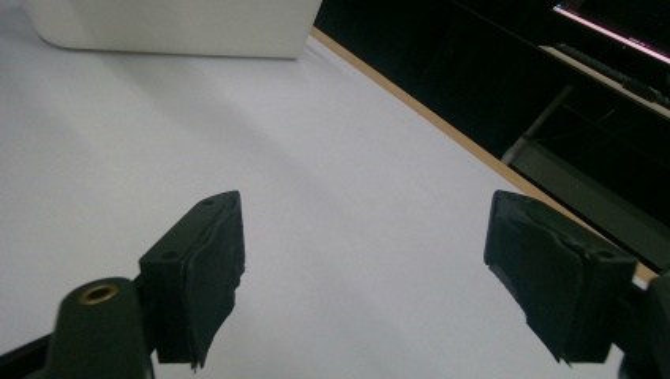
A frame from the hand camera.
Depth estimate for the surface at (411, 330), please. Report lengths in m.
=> ~0.198 m
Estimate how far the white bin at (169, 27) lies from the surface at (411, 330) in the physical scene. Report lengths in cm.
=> ~31.6 cm
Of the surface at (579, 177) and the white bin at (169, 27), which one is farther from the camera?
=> the surface at (579, 177)
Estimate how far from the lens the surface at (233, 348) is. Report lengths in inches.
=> ~6.1 in
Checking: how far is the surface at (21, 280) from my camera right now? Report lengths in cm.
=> ~14.3 cm
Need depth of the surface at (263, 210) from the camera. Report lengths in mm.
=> ~224 mm
